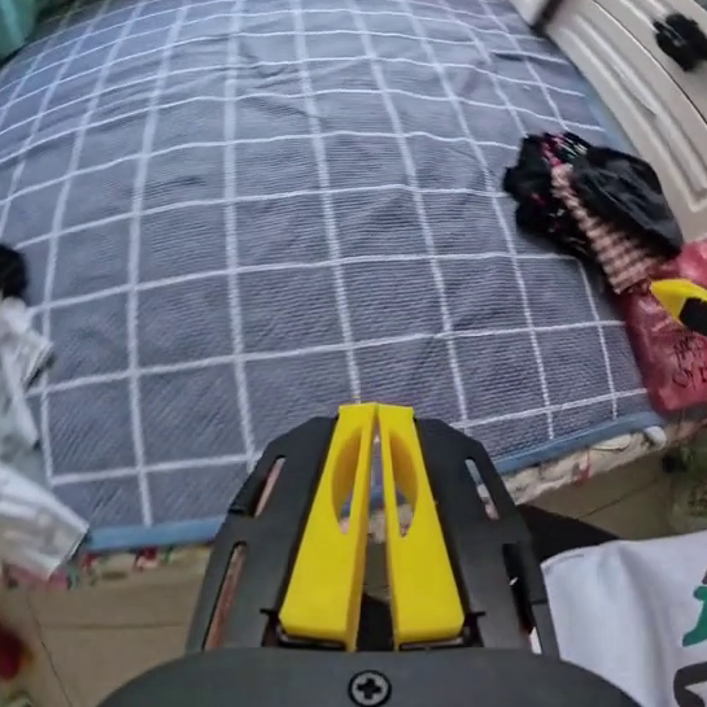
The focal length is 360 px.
By my estimate, the point at (553, 374) is twenty-seven inches from the camera.
The point at (511, 315) lies at roughly twenty-seven inches from the camera.
From the lens, the point at (87, 515) is about eighteen inches away.
